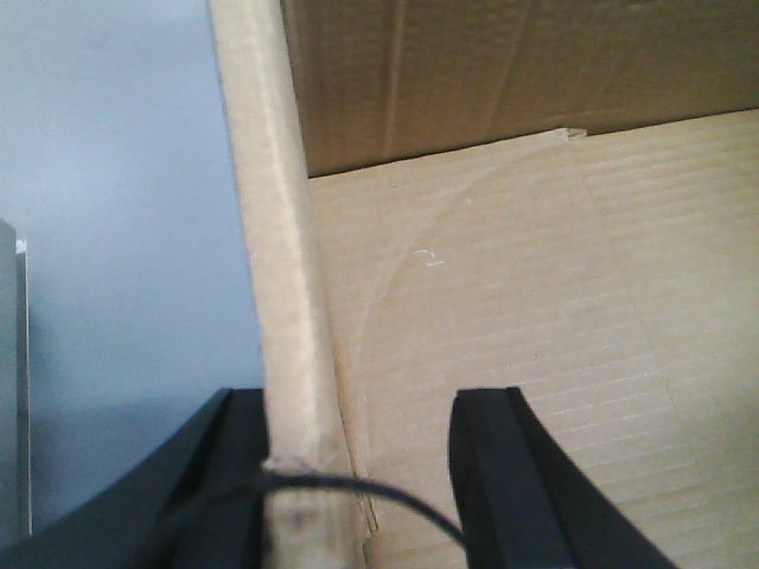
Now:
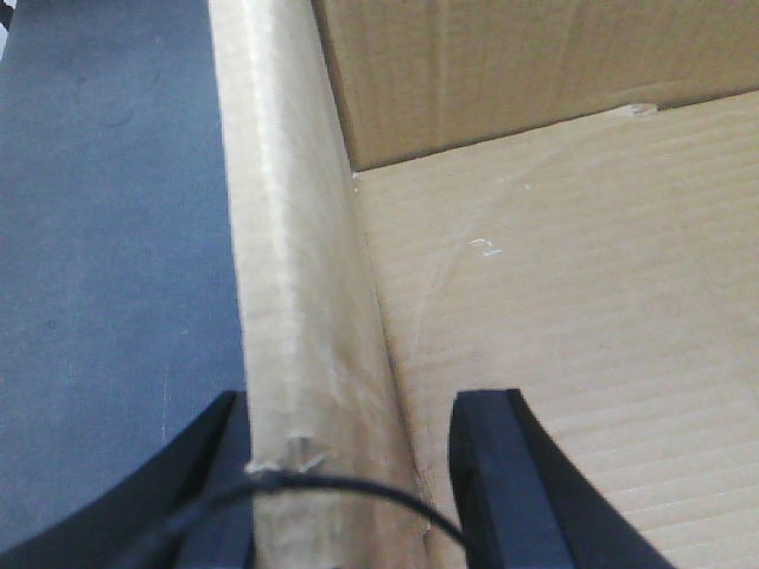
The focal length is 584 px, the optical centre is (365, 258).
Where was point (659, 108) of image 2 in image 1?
[589, 133]
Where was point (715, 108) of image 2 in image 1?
[637, 136]
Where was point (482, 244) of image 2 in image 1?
[425, 255]
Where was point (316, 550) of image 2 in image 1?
moved
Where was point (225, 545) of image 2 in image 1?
on the gripper
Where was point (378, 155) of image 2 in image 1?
[326, 163]
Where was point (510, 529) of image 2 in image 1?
on the gripper
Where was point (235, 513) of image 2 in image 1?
on the gripper
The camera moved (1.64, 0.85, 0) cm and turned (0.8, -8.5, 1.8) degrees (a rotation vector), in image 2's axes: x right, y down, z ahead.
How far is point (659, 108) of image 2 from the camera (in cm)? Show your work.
Match in image 1: (589, 133)
Lens distortion: small
With the camera's turn undone = (589, 133) rotated by (-0.8, 8.5, -1.8) degrees = (690, 124)
Parallax in x = 690 - 659 = 31 px
Pixels from centre = 690 - 365 = 325 px
Depth = (focal length * move right - pixels from centre * move ahead) / parallax = (584 * 1.64 - 325 * 0) / 31 = (957.76 - 0) / 31 = 957.76 / 31 = 30.9 cm
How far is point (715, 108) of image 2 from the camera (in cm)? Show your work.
Match in image 1: (637, 136)
Lens distortion: small
With the camera's turn undone = (637, 136) rotated by (-0.8, 8.5, -1.8) degrees = (746, 124)
Parallax in x = 746 - 715 = 31 px
Pixels from centre = 746 - 365 = 381 px
Depth = (focal length * move right - pixels from centre * move ahead) / parallax = (584 * 1.64 - 381 * 0) / 31 = (957.76 - 0) / 31 = 957.76 / 31 = 30.9 cm
